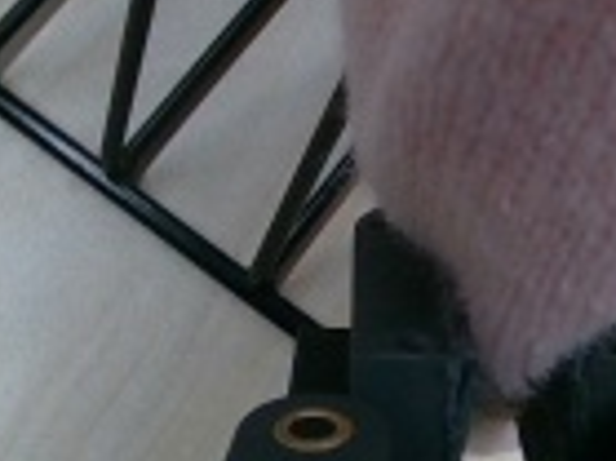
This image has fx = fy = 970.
Point (449,148) or point (223,126), farther from camera?

Point (223,126)

Tell me how far into the scene point (378,77) sits, measured from the camera. I need it in millimetres. No need to be exact.

86 mm

Say how far point (449,148) is from point (130,175). I need it in millimetres. No need to be exact.

99 mm

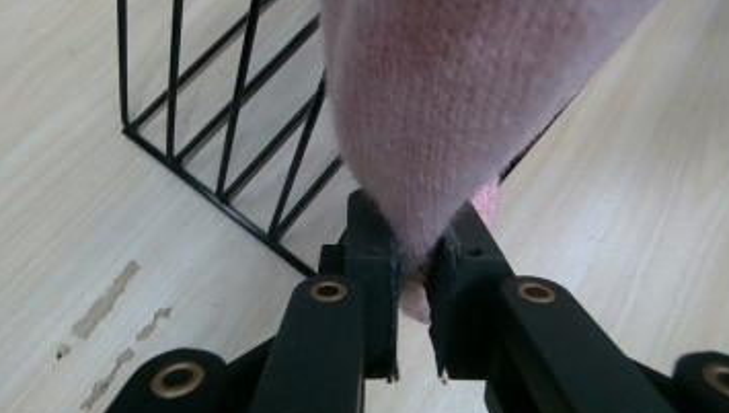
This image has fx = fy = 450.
The pink knit @ (444,79) or point (522,204), farther from camera?

Point (522,204)

Tell me how far into the scene point (29,227) sits, measured from the camera. I need it in millimetres. No need to be exact.

214 mm

Say how far the pink knit @ (444,79) is from point (524,333). I need it in millimetres. No need to be exact.

39 mm

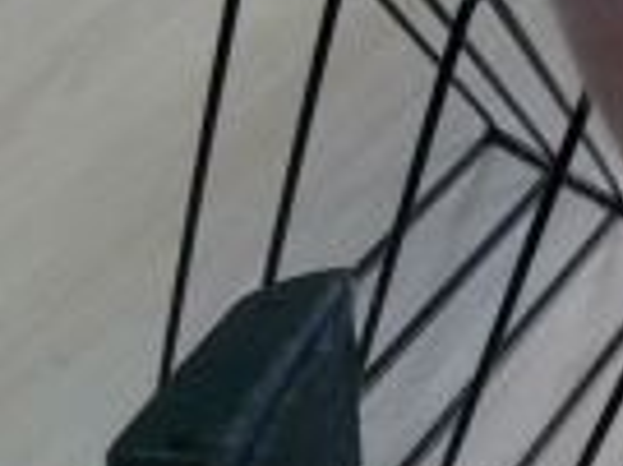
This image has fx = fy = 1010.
Point (269,99) or point (366,399), farther from camera?

Point (269,99)

Tell me how far into the scene point (122,288) sits, measured from the camera. I need it in millimetres. No need to be exact.

398 mm

Say how far point (376,108) is from point (422,306). I need it in millimetres. No need to be exact.

100 mm

